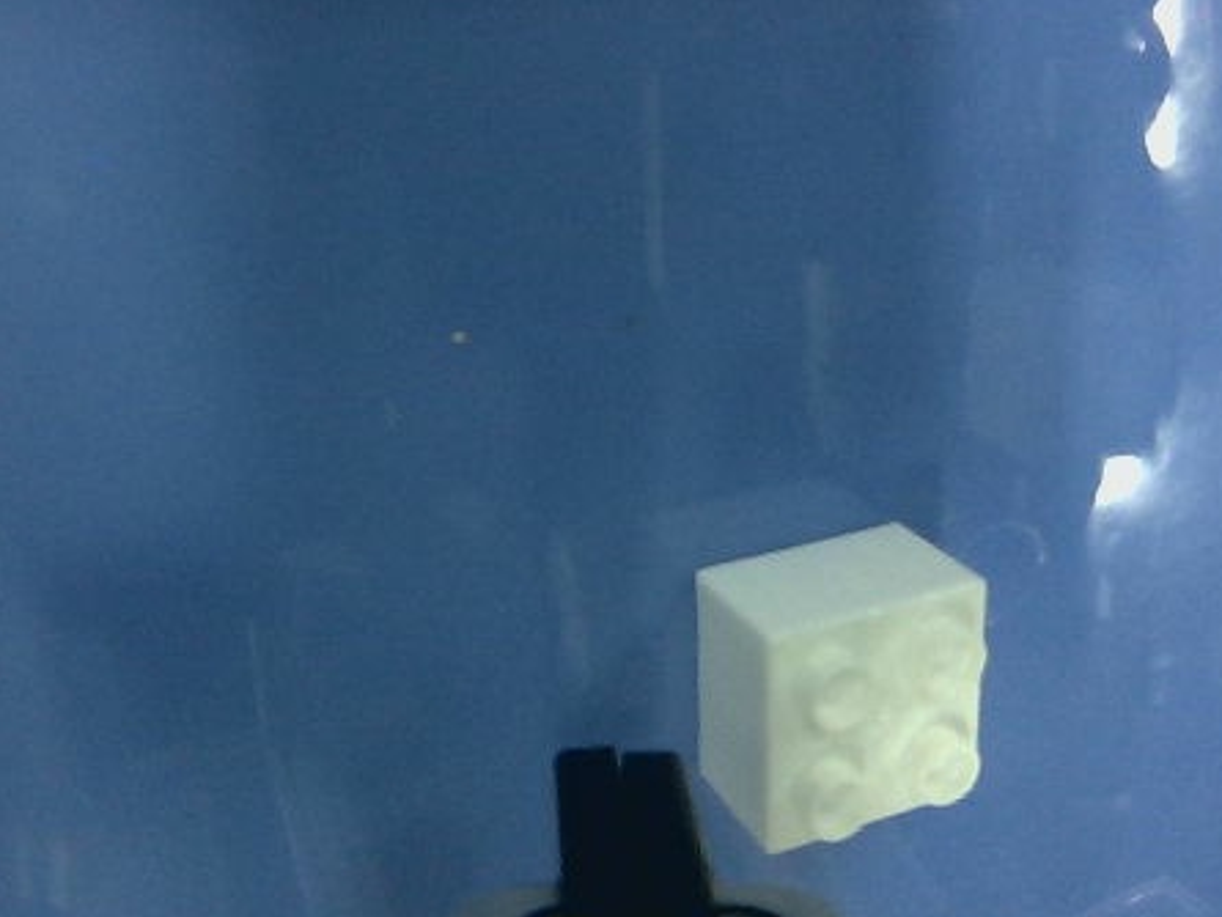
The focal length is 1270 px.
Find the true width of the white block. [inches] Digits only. 1.4
